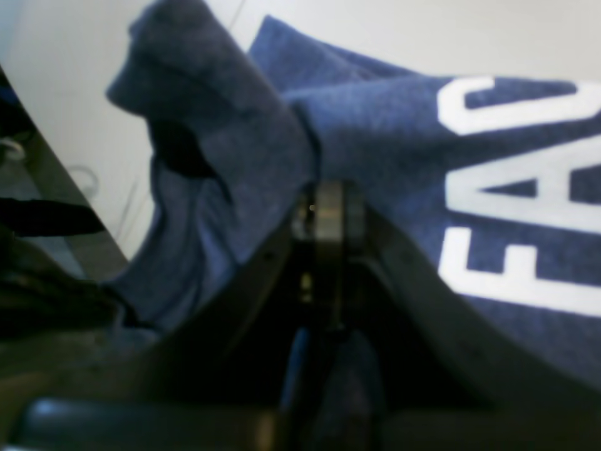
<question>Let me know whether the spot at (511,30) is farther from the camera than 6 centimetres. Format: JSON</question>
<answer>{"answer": true}</answer>
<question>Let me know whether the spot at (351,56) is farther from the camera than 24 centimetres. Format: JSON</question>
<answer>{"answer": false}</answer>
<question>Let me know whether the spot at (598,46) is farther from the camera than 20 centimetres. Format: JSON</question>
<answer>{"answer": false}</answer>
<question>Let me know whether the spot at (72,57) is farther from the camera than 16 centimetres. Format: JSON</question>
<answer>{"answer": true}</answer>
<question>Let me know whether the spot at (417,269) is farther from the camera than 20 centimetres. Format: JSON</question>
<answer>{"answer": false}</answer>
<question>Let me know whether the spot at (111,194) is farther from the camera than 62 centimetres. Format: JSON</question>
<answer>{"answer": false}</answer>
